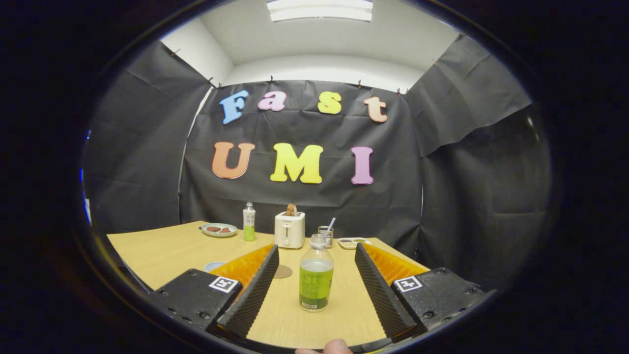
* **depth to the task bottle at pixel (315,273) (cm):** 19
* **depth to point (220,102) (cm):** 101
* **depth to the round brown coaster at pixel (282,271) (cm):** 38
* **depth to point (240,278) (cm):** 7
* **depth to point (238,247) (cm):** 52
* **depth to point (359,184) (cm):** 95
